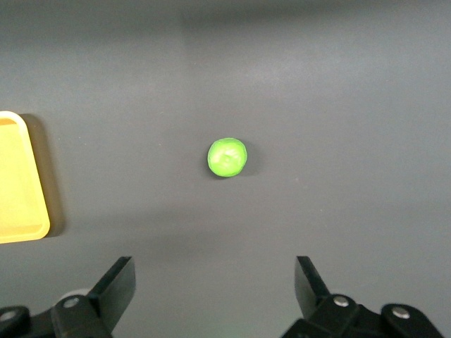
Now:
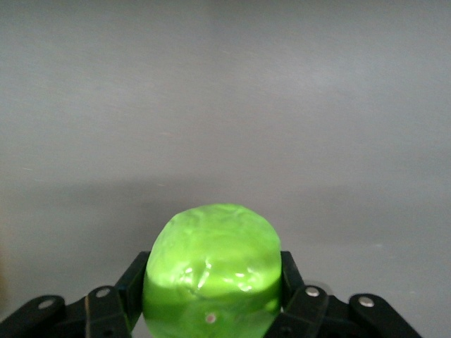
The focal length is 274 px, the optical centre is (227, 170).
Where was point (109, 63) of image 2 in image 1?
[130, 75]
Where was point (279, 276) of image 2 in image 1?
moved
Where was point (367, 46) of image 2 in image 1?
[278, 60]
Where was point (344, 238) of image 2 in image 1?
[275, 176]
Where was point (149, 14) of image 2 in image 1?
[152, 47]
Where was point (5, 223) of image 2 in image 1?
[68, 173]
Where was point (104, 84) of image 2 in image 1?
[127, 87]
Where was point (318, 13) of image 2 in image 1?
[248, 42]
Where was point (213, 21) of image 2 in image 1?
[188, 49]
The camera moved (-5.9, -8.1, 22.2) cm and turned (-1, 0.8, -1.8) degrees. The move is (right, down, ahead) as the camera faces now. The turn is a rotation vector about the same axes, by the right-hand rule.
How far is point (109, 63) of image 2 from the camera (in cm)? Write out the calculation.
Match in image 1: (130, 75)
Lens distortion: small
With the camera's turn undone = (130, 75) rotated by (1, -0.8, 1.8) degrees = (128, 66)
Parallax in x = 128 − 109 = 19 px
Pixels from centre = 128 − 227 = -99 px
Depth = (focal length × move right − pixels from centre × move ahead) / parallax = (274 × (-5.9) − (-99) × 22.2) / 19 = (-1616.6 − (-2197.8)) / 19 = 581.2 / 19 = 30.6 cm
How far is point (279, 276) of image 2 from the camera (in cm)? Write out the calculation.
Match in image 1: it moved, so can't triangulate
Estimated depth ≈ 14.1 cm
